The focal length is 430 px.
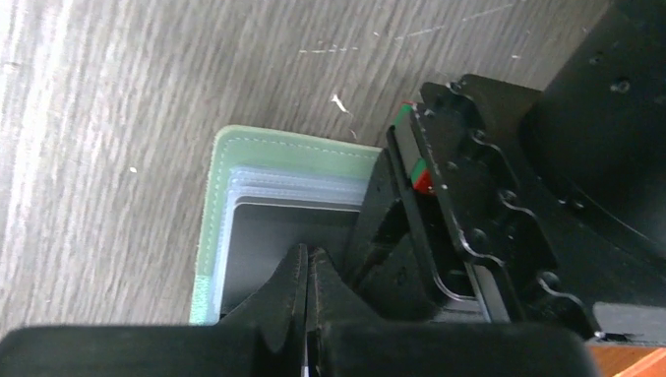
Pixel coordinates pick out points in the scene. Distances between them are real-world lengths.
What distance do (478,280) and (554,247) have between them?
0.052ft

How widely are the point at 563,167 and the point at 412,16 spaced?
77mm

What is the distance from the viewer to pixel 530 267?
0.284 ft

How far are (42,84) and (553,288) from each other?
0.138 m

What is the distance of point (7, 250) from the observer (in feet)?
0.425

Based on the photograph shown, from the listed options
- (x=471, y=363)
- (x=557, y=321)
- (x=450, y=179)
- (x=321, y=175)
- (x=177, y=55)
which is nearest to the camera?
(x=471, y=363)

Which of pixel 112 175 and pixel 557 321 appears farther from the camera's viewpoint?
pixel 112 175

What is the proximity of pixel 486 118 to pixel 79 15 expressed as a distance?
11.4 cm

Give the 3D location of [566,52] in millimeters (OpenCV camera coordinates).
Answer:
(91, -53, 172)

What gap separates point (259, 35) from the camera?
13.2 centimetres

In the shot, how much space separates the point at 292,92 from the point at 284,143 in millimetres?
17

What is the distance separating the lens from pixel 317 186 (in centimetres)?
14.9

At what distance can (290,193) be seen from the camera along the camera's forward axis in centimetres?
14.7

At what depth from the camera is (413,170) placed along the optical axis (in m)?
0.112

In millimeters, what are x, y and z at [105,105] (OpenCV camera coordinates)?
(-68, -25, 125)

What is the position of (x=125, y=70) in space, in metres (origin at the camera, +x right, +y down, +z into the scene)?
(-0.061, -0.035, 0.123)

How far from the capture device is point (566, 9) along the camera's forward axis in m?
0.165

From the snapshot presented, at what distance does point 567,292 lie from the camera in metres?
0.078

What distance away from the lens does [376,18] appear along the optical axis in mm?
143

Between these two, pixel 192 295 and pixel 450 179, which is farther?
pixel 192 295

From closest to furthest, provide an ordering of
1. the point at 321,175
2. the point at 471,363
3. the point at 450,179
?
1. the point at 471,363
2. the point at 450,179
3. the point at 321,175

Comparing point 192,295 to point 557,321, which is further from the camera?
point 192,295
